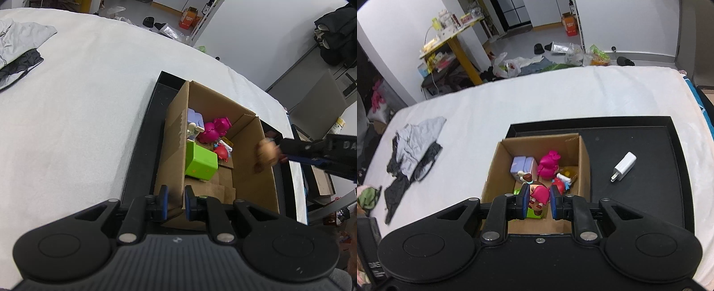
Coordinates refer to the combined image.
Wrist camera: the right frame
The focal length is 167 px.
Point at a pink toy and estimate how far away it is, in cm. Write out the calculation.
Position in the image: (549, 165)
Endpoints: (543, 179), (554, 150)
Apparent size = √((554 - 543)² + (179 - 150)²) = 31 px
True size ≈ 5.7 cm
Depth = focal length · true size / apparent size = 167 · 5.7 / 31 = 30.7 cm
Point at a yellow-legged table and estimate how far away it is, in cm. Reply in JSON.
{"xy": [455, 44], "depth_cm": 91.7}
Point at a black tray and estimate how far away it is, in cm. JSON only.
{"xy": [647, 179], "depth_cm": 27.4}
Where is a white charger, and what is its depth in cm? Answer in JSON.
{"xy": [624, 167], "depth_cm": 27.0}
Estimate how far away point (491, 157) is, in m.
0.42
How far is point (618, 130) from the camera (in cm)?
35.3
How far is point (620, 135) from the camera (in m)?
0.34
